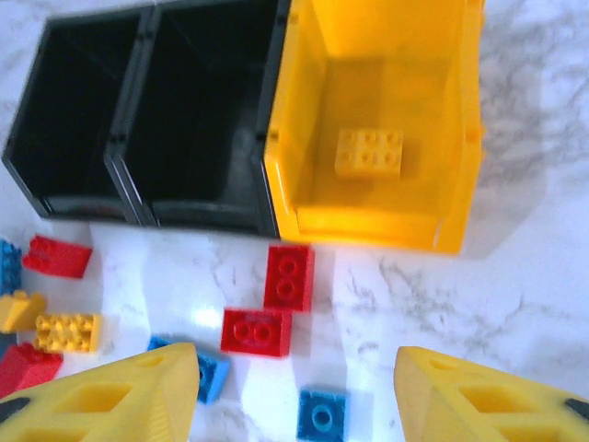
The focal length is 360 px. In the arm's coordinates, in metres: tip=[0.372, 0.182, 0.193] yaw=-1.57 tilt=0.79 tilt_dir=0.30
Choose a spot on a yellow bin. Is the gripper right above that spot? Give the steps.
Yellow bin: at (465, 138)
Where the gripper would land: (370, 349)
Error right in the picture ≈ 0.066 m
Error up in the picture ≈ 0.110 m
Picture right, in the arm's axes = (cos(yaw), sin(yaw)) = (cos(-1.57), sin(-1.57)) = (0.001, -1.000)
Picture up, in the arm's axes = (-sin(yaw), cos(yaw)) = (1.000, 0.001)
Move = error right × picture right + error up × picture up = 0.066 × (0.001, -1.000) + 0.110 × (1.000, 0.001) = (0.110, -0.066) m
New position = tip + move = (0.372, 0.182) + (0.110, -0.066) = (0.482, 0.116) m
Length of the move = √(0.110² + (-0.066)²) = 0.128 m
Lined up (within 0.02 m)? 0.128 ≥ 0.02, so no
